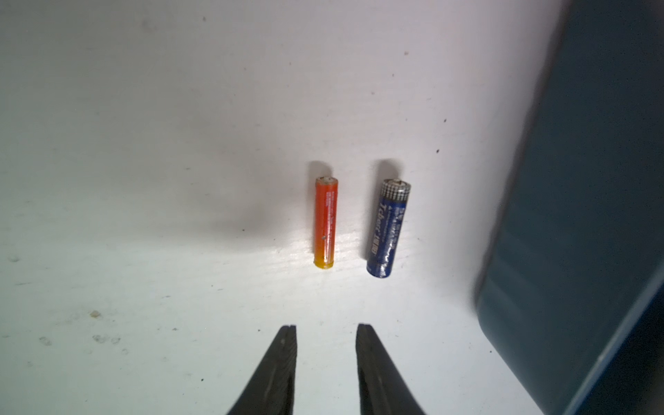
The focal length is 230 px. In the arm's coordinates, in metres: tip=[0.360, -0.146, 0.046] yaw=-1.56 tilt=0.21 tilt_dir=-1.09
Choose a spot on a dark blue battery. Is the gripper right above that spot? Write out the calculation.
Dark blue battery: at (395, 189)
Going straight down, the gripper lands at: (316, 276)
Offset right in the image ≈ 0.036 m
Offset up in the image ≈ 0.050 m
Image right, in the arm's axes = (cos(yaw), sin(yaw)) = (cos(-1.56), sin(-1.56)) = (0.011, -1.000)
Image up, in the arm's axes = (-sin(yaw), cos(yaw)) = (1.000, 0.011)
Move = offset right × image right + offset up × image up = 0.036 × (0.011, -1.000) + 0.050 × (1.000, 0.011) = (0.050, -0.035) m
Goal = tip + move = (0.360, -0.146) + (0.050, -0.035) = (0.410, -0.181) m
Length of the move = √(0.050² + (-0.035)²) = 0.061 m
Lined up (within 0.02 m)? 0.061 ≥ 0.02, so no
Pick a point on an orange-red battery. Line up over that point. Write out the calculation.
Orange-red battery: at (326, 183)
Going straight down, the gripper lands at: (316, 276)
Offset right in the image ≈ 0.005 m
Offset up in the image ≈ 0.053 m
Image right, in the arm's axes = (cos(yaw), sin(yaw)) = (cos(-1.56), sin(-1.56)) = (0.011, -1.000)
Image up, in the arm's axes = (-sin(yaw), cos(yaw)) = (1.000, 0.011)
Move = offset right × image right + offset up × image up = 0.005 × (0.011, -1.000) + 0.053 × (1.000, 0.011) = (0.053, -0.004) m
Goal = tip + move = (0.360, -0.146) + (0.053, -0.004) = (0.413, -0.150) m
Length of the move = √(0.053² + (-0.004)²) = 0.053 m
Already lined up (within 0.02 m)? 0.053 ≥ 0.02, so no
